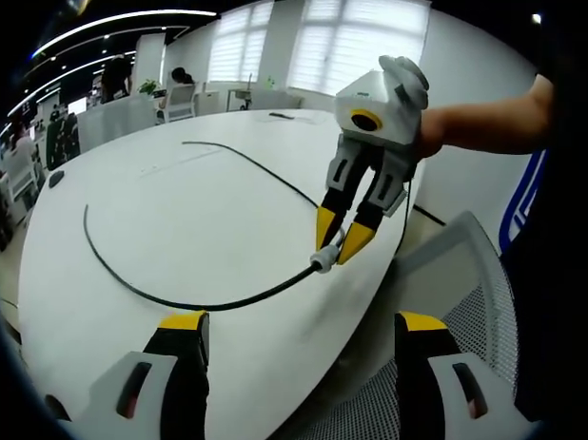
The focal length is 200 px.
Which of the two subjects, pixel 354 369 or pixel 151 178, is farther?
pixel 151 178

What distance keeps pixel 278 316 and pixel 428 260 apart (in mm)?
250

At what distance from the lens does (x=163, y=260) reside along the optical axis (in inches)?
10.08

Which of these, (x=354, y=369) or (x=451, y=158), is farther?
(x=451, y=158)

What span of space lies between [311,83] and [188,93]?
187.4cm

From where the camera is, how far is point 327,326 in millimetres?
227

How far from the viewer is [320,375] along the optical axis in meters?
0.175

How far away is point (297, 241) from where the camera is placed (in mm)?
341

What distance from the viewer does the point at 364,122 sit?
14.7cm

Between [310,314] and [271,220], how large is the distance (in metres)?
0.189

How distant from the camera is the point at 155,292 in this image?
21.4cm

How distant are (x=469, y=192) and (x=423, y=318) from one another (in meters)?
2.602

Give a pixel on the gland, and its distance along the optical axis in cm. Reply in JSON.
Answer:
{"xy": [324, 259], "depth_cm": 19.1}

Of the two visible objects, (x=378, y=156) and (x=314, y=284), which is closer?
(x=378, y=156)

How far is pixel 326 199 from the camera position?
21.2 centimetres

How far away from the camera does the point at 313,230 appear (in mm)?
371

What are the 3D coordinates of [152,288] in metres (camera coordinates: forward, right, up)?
(0.217, -0.196, -0.092)

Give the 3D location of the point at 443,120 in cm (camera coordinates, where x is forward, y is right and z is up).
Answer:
(17.8, 18.6, 12.8)
